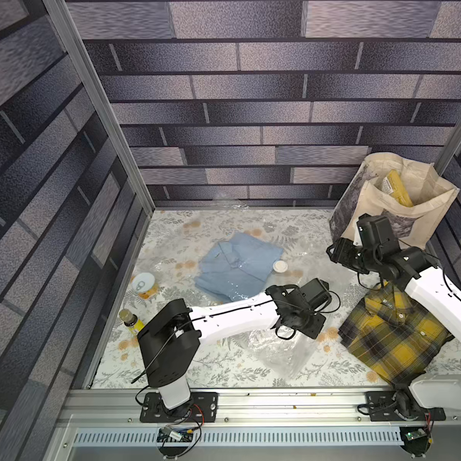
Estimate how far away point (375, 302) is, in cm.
88.4
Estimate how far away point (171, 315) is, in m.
0.463
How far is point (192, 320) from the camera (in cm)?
46.3
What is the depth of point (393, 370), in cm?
77.5
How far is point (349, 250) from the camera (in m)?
0.698
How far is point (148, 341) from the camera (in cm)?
48.3
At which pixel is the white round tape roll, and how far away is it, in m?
(143, 282), 0.934 m
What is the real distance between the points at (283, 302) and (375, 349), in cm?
42.2
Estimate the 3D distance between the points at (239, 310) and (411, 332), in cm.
58.7
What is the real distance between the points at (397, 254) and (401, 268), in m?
0.038
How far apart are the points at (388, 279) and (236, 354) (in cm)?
52.4
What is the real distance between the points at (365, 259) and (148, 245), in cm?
85.3
